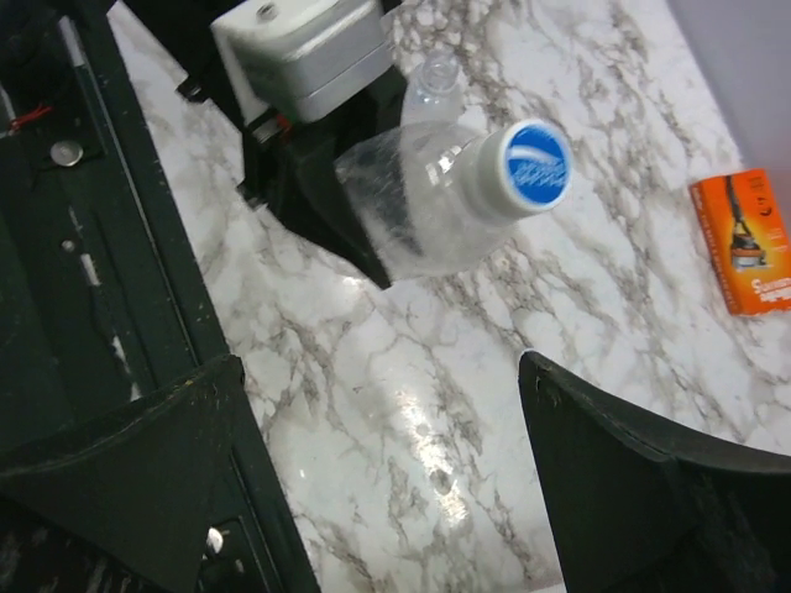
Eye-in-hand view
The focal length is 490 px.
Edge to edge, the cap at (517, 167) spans 34mm.
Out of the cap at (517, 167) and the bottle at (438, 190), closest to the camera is the cap.
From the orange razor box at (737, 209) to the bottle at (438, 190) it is 610mm.
